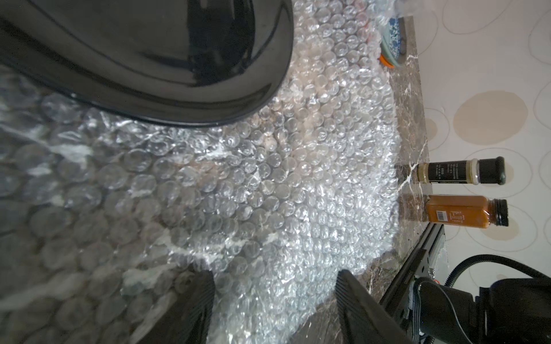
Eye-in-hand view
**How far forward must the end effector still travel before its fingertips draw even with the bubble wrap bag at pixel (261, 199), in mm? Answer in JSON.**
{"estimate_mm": 41}

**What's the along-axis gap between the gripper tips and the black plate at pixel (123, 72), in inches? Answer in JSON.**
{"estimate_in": 1.0}

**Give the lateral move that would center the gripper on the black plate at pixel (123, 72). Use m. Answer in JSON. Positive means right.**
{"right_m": -0.061}

